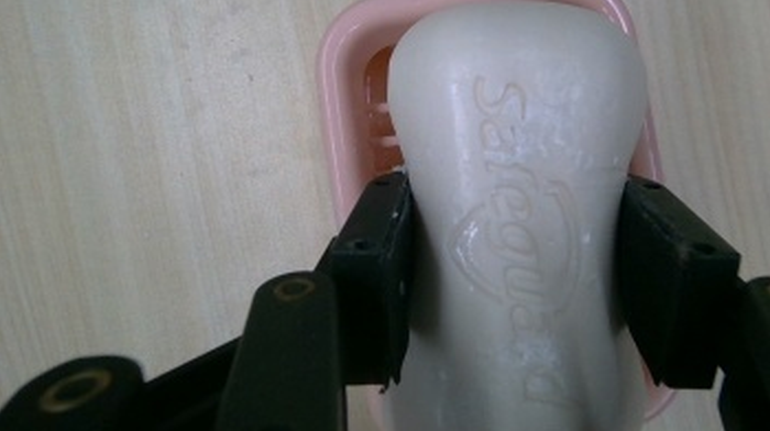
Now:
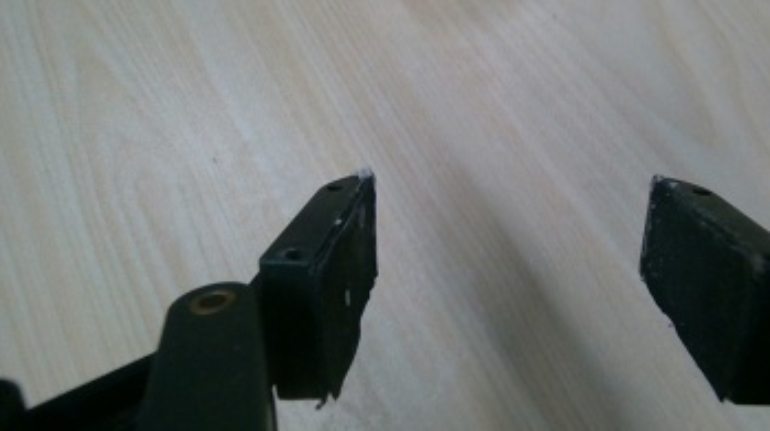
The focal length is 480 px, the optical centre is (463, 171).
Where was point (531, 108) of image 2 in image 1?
out of view
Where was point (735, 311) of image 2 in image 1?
on the gripper
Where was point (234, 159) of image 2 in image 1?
out of view
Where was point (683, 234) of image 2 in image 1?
on the gripper
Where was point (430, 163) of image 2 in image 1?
out of view
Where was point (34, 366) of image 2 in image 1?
out of view
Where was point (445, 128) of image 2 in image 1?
out of view
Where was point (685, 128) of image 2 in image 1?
out of view
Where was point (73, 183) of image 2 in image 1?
out of view
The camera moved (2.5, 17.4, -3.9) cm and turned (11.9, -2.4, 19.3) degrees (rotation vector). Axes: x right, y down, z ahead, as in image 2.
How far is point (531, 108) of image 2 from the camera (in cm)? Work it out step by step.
Same point in image 1: out of view, so can't triangulate
Depth by eye ≈ 16.3 cm
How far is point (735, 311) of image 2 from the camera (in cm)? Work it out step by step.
Same point in image 1: it moves with the camera, so can't triangulate
Depth by eye ≈ 7.1 cm
